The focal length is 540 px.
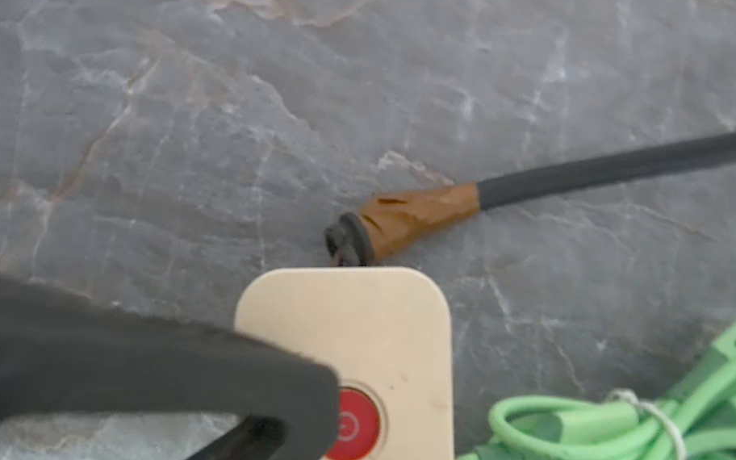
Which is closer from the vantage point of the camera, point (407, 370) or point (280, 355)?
point (280, 355)

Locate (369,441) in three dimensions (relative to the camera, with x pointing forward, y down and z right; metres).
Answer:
(0.109, 0.041, 0.000)

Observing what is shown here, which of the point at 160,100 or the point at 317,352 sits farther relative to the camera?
the point at 160,100

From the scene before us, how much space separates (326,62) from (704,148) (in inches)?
4.19

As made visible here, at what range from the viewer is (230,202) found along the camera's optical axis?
141 mm

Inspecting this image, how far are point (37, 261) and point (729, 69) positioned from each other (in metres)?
0.194

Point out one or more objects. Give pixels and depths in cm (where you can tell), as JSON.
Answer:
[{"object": "red switch", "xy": [351, 424], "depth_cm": 10.9}, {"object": "coiled green cable", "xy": [646, 442]}, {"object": "beige power strip", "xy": [395, 342], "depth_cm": 11.2}]

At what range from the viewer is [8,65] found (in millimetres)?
138

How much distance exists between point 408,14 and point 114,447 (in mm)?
132

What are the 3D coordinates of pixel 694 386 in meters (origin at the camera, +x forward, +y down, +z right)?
(0.136, 0.036, 0.078)

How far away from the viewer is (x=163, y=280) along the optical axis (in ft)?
0.444

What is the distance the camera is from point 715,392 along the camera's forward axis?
0.134 metres

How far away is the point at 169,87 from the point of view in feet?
0.471

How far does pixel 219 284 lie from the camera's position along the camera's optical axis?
137mm

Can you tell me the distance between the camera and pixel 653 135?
162mm

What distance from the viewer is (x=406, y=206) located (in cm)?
14.6

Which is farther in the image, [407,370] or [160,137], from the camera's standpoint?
[160,137]
